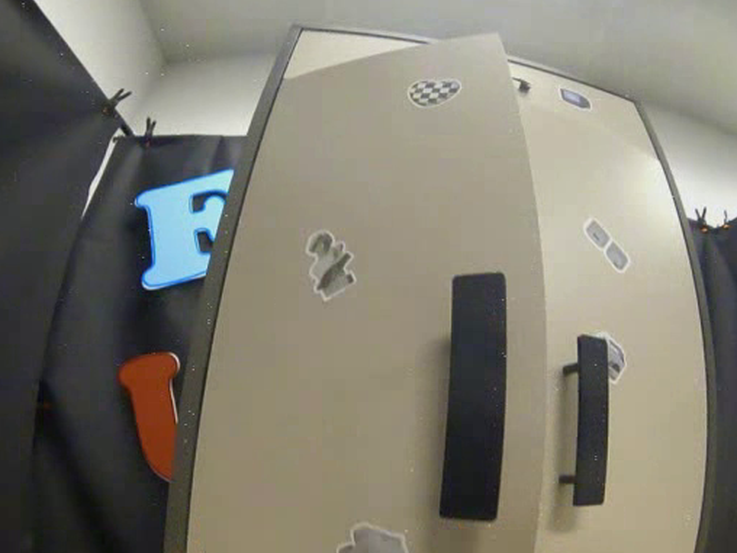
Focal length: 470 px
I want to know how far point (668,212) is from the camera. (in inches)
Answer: 18.6 in
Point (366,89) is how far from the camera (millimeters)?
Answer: 399 mm
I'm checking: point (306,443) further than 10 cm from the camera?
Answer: yes
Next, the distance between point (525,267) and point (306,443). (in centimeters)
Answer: 17.4 cm
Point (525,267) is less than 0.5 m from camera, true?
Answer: yes
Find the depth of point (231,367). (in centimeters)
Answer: 29.9 cm
